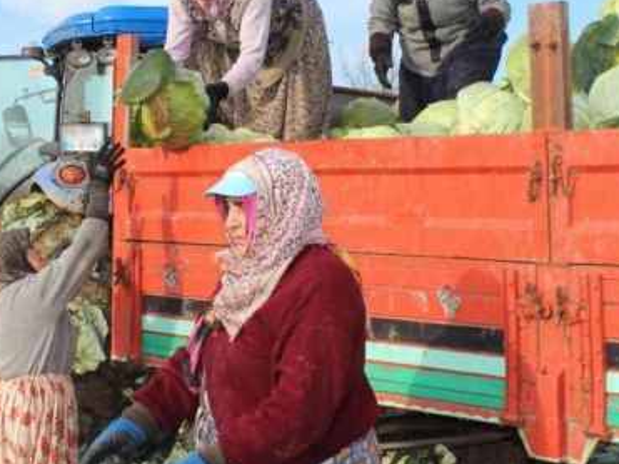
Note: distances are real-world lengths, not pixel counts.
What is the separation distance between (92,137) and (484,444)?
3.66 metres

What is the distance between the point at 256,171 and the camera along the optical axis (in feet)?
8.05

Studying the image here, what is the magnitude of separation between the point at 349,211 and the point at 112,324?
1527 millimetres

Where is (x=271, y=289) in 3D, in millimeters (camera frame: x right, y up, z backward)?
(-98, -147, -2471)

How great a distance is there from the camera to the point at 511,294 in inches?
124

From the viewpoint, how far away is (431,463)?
458cm

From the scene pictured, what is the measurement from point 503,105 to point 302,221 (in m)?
1.45

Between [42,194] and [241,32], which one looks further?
[42,194]

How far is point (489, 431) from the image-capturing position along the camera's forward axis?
11.9ft

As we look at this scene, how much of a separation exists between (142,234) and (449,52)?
1.94 meters

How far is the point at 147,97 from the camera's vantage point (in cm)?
410

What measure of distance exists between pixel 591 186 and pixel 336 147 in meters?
1.03

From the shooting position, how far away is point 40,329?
4063 millimetres

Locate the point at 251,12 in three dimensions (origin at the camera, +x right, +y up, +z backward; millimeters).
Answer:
(-278, 1045, -4537)

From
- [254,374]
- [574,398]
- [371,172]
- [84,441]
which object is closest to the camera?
[254,374]

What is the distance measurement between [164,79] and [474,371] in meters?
1.82

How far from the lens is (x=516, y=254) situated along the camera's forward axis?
10.4ft

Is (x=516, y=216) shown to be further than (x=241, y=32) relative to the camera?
No

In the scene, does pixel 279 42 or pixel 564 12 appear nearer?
pixel 564 12

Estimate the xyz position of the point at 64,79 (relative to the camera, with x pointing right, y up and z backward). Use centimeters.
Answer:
(-204, 127, -794)

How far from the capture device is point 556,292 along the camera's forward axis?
306 cm

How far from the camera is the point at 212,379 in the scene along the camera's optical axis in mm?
2672

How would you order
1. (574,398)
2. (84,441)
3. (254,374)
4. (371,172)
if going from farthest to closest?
(84,441)
(371,172)
(574,398)
(254,374)
